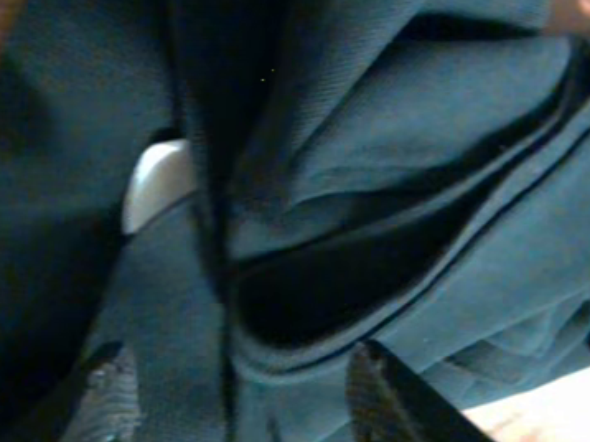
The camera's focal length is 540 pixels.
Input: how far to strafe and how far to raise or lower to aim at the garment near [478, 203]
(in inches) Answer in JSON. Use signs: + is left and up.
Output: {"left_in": -2.6, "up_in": 0.1}
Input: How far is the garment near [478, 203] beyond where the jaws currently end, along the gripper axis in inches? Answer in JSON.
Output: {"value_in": 2.3}
